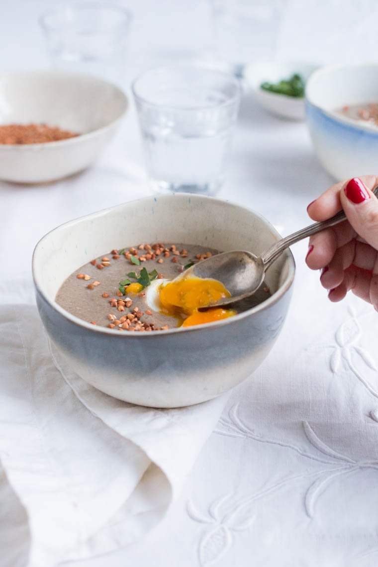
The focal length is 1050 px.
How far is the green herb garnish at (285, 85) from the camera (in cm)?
89.0
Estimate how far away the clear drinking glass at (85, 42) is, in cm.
95.8
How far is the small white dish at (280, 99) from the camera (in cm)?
91.2
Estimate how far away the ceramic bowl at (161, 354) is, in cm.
55.6
